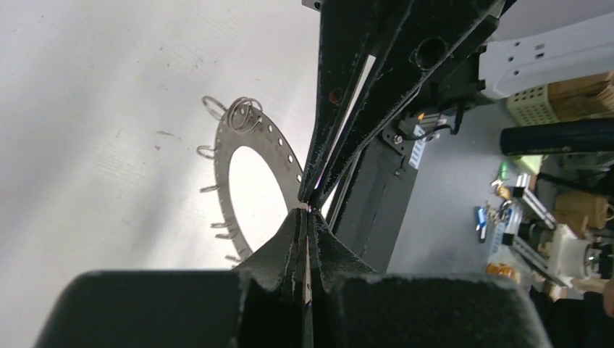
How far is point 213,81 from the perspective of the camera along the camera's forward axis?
35.1 centimetres

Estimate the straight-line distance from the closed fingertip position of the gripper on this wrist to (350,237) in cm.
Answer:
33.7

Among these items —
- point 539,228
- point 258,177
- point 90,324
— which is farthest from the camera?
point 539,228

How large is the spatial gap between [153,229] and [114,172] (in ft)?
0.217

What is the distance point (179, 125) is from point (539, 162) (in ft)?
2.858

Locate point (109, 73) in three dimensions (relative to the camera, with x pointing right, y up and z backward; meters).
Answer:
(-0.190, 0.097, -0.294)

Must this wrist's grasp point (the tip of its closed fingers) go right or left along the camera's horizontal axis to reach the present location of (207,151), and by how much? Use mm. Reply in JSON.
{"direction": "left", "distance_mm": 113}

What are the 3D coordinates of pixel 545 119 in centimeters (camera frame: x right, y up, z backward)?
(55.3, 13.5, -73.3)

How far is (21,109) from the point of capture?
25.9 centimetres

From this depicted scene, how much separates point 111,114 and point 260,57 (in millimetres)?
177

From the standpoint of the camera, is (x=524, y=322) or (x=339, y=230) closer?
(x=524, y=322)

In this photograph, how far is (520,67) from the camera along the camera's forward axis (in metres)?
0.379

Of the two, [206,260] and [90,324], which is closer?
[90,324]

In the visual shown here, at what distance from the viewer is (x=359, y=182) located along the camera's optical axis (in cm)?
48.3

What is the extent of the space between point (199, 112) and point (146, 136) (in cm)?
6.0

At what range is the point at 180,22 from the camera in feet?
1.082

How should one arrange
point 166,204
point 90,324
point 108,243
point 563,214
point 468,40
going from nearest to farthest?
point 90,324 → point 468,40 → point 108,243 → point 166,204 → point 563,214

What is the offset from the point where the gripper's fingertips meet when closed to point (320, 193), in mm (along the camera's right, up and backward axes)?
(5, 11, 15)

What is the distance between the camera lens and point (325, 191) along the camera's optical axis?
134mm

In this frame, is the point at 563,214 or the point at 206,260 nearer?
the point at 206,260

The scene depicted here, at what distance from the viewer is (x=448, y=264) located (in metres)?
0.628

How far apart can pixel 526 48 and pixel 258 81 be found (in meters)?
0.324

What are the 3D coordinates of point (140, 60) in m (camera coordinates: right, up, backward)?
(-0.169, 0.115, -0.309)

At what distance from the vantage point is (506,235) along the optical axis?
765mm

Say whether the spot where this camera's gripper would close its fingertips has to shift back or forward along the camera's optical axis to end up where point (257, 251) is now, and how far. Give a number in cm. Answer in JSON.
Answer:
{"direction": "back", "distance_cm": 5.7}

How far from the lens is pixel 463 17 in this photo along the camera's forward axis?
0.085m

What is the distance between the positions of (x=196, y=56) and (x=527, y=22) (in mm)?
395
